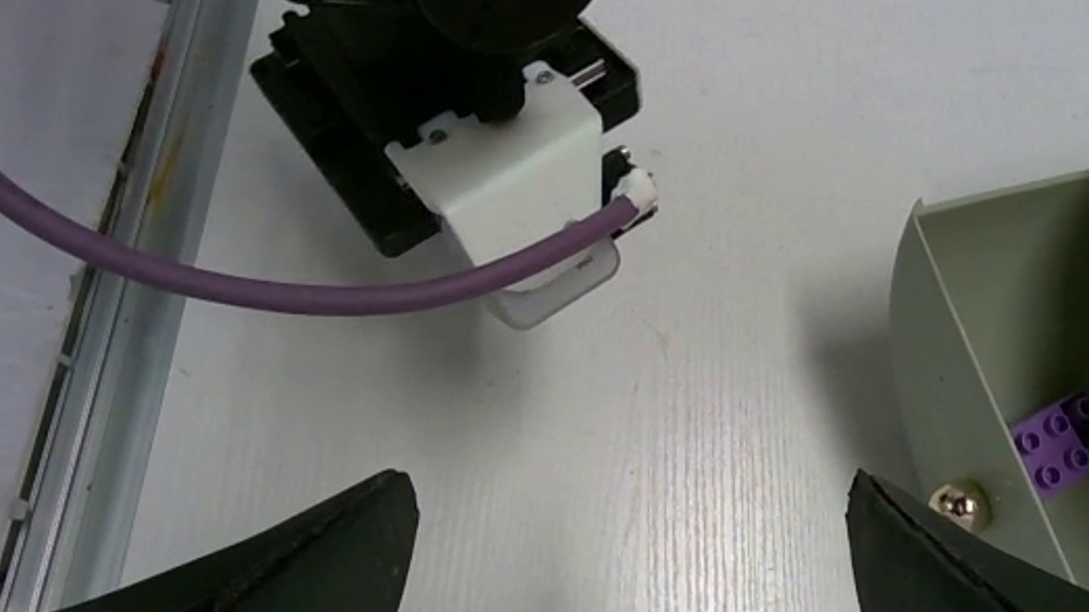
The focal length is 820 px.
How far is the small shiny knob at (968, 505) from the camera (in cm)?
28.3
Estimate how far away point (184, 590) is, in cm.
8.9
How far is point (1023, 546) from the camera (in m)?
0.283
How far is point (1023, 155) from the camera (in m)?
0.437
